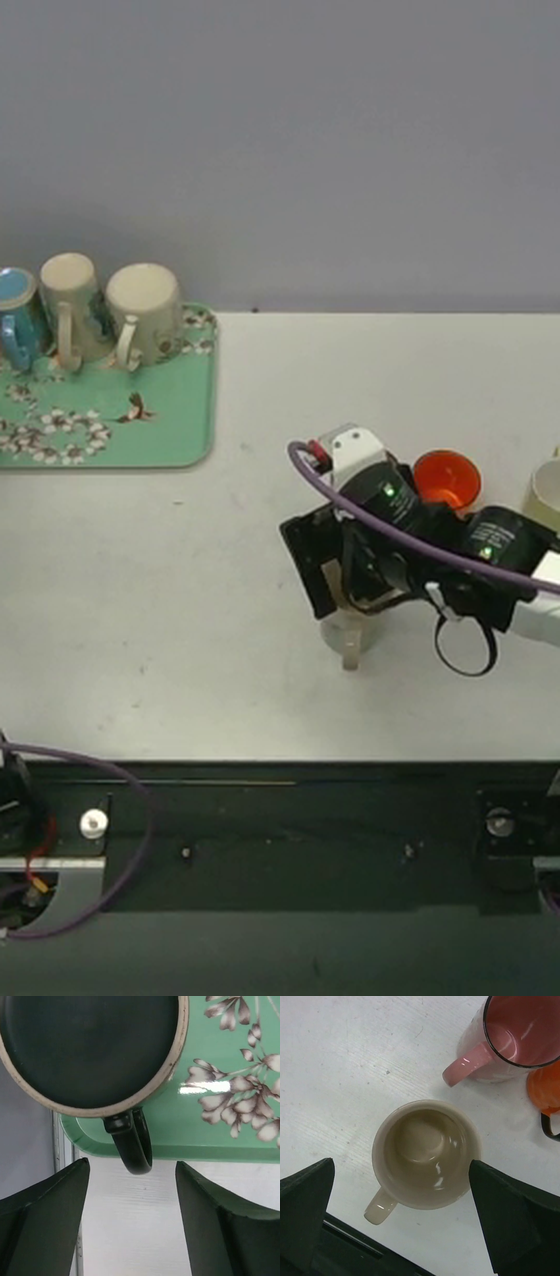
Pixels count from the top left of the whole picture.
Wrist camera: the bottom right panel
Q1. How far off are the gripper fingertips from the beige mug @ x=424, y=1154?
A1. ~0.18 meters.

